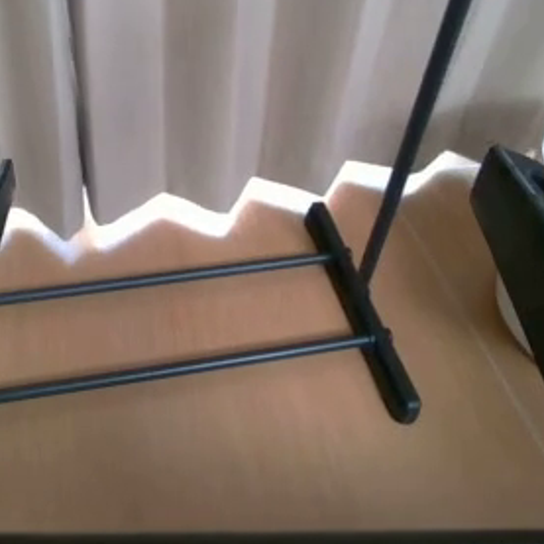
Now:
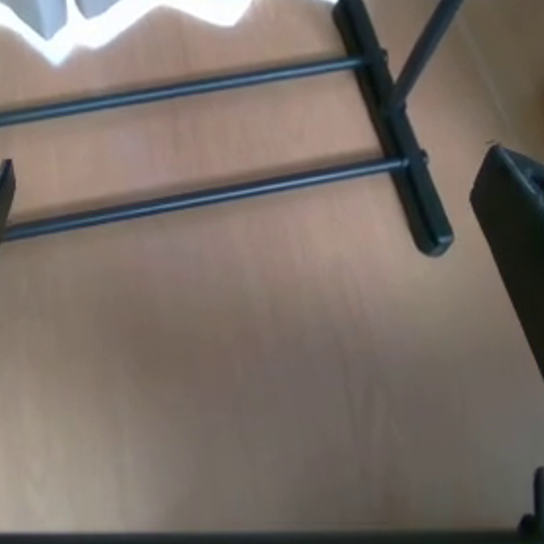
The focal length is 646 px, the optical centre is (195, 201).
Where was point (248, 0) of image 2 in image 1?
[235, 216]
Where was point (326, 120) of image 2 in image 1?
[302, 305]
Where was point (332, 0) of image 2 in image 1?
[304, 211]
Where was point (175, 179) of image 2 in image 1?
[170, 352]
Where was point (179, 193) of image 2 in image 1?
[173, 364]
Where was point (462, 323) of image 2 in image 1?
[436, 484]
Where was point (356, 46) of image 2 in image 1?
[325, 245]
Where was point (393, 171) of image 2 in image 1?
[363, 347]
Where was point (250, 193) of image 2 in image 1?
[236, 364]
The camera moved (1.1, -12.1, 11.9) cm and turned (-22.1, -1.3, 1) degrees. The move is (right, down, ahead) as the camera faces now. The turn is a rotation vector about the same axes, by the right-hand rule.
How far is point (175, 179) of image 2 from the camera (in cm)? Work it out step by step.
In image 1: (170, 352)
Lens distortion: small
Corrected for the turn = (170, 352) rotated by (22.1, 1.3, -1) degrees = (186, 100)
Shift in y = 100 - 179 = -79 px
Pixels from centre = 100 - 201 = -101 px
Depth = (focal length * move down - pixels from centre * move ahead) / shift = (646 * (-12.1) - (-101) * 11.9) / (-79) = (-7816.6 - (-1201.9)) / (-79) = -6614.7 / (-79) = 83.7 cm
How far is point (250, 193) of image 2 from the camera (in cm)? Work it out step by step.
In image 1: (236, 364)
Lens distortion: small
Corrected for the turn = (236, 364) rotated by (22.1, 1.3, -1) degrees = (251, 110)
Shift in y = 110 - 193 = -83 px
Pixels from centre = 110 - 201 = -91 px
Depth = (focal length * move down - pixels from centre * move ahead) / shift = (646 * (-12.1) - (-91) * 11.9) / (-83) = (-7816.6 - (-1082.9)) / (-83) = -6733.7 / (-83) = 81.1 cm
